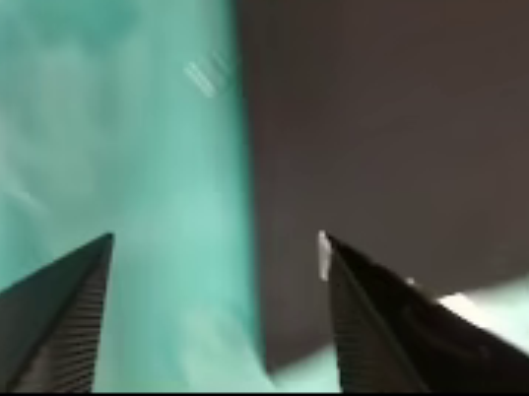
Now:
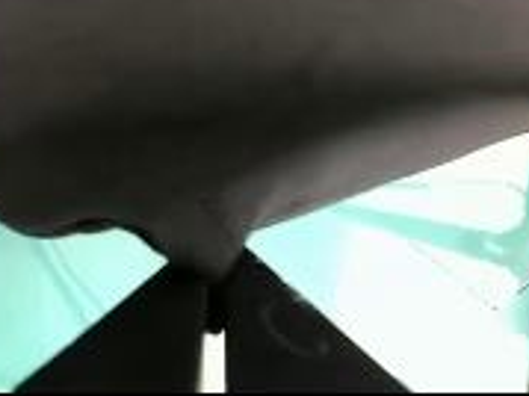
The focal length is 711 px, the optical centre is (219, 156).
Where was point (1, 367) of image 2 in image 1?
[229, 308]
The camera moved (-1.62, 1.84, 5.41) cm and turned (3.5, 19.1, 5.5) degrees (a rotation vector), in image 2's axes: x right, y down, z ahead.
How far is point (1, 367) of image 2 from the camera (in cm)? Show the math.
In image 1: (229, 308)
Lens distortion: small
With the camera's turn undone = (229, 308) rotated by (-3.5, -19.1, -5.5) degrees = (1, 373)
Shift in y = 373 - 367 = 6 px, too small to triangulate
Estimated depth ≈ 25.2 cm
